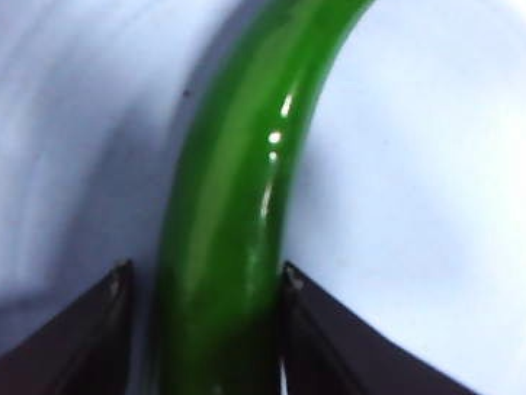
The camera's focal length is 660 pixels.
Up or down, in the image from the gripper's camera, to point the fingers at the pepper?
=> Up.
Can you tell how far the pepper is from the camera? A rough figure will do.
=> About 5 in.
